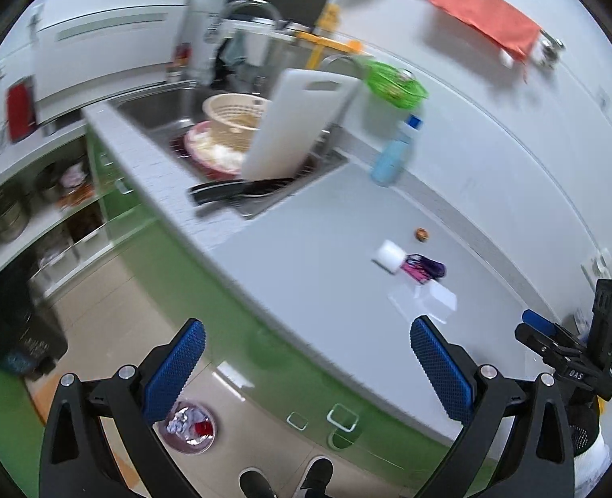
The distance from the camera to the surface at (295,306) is 322 millimeters.
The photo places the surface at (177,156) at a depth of 445 millimeters.
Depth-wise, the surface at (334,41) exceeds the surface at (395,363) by 79 millimeters.
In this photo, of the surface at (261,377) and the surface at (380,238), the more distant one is the surface at (261,377).
